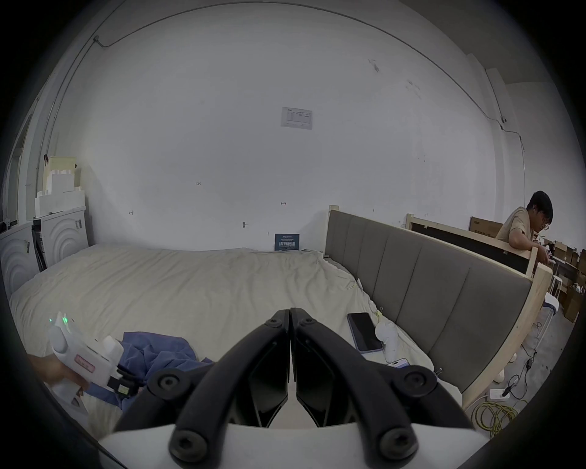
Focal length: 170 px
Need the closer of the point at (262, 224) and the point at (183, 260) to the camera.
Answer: point at (183, 260)
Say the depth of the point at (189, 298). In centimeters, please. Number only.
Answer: 55.6
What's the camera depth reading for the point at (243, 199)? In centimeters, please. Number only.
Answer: 115.4
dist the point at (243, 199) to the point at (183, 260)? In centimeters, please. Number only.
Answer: 56.9
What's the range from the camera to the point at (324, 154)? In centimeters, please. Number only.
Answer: 117.5
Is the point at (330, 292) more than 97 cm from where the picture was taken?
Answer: No
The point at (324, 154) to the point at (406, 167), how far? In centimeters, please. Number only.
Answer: 82.1
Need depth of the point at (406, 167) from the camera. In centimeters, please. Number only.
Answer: 130.8
